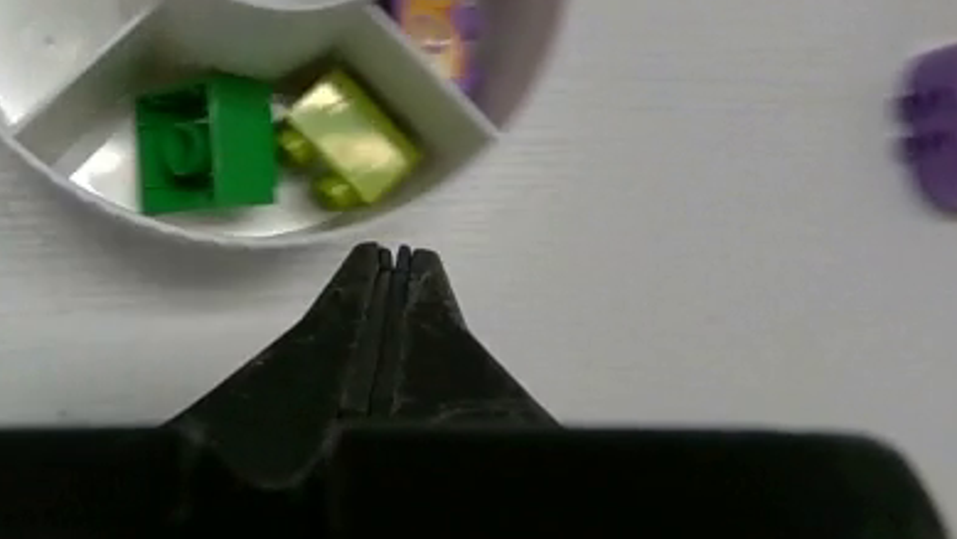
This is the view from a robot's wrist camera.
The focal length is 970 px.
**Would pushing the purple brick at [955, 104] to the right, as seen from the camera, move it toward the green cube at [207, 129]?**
no

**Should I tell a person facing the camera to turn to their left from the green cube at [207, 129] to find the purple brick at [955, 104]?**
yes

